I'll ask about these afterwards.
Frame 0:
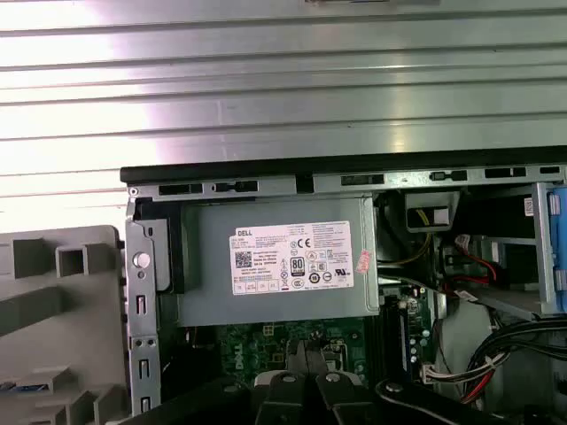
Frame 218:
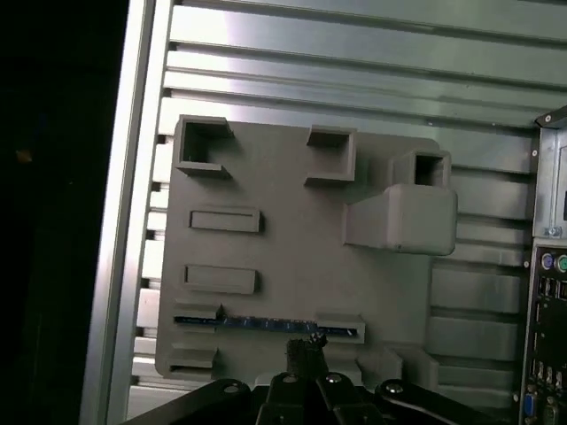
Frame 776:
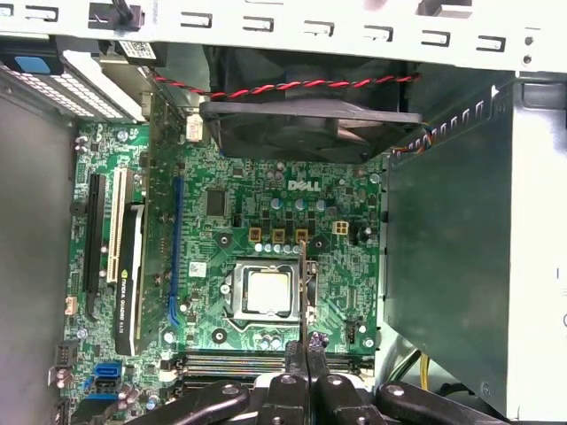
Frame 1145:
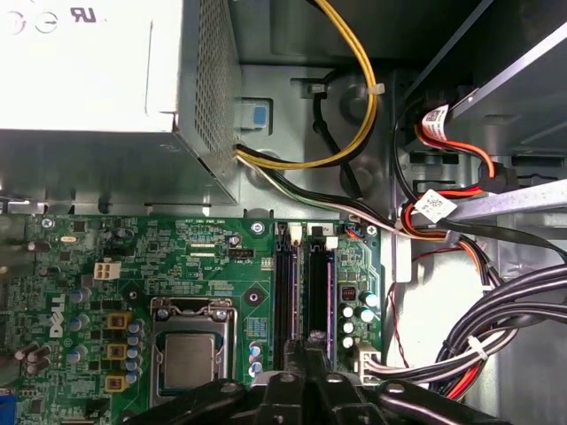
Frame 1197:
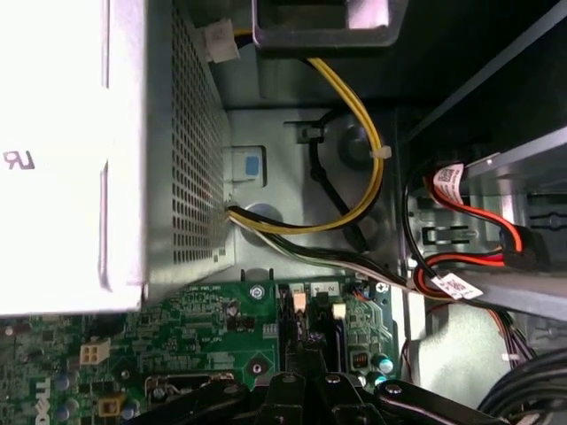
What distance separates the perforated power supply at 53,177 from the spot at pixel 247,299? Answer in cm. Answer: 15.2
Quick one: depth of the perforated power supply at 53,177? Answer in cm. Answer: 6.6
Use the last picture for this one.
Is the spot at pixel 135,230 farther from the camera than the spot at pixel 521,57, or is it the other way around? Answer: spot at pixel 521,57
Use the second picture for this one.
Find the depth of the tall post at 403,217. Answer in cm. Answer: 14.5
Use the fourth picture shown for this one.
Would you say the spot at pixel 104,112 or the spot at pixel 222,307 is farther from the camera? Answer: spot at pixel 222,307
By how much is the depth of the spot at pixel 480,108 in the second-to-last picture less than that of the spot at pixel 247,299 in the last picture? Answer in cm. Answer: 4.5
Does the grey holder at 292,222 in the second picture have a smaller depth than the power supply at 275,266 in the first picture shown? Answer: no
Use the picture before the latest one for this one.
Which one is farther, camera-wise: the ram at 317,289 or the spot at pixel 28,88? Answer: ram at 317,289
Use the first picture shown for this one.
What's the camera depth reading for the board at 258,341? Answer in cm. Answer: 36.2
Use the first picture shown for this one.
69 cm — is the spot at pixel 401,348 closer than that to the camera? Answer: yes
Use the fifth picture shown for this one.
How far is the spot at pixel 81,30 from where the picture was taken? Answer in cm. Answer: 6.9
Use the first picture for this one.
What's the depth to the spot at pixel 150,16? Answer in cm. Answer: 38.2
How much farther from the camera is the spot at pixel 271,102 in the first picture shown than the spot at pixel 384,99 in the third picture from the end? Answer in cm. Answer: 24.0
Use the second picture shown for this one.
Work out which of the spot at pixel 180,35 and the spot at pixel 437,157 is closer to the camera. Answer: spot at pixel 437,157
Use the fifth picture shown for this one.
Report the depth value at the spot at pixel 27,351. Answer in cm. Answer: 20.0
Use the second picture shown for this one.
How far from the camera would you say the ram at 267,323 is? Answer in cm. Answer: 26.6
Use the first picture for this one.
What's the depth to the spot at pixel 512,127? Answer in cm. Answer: 38.9
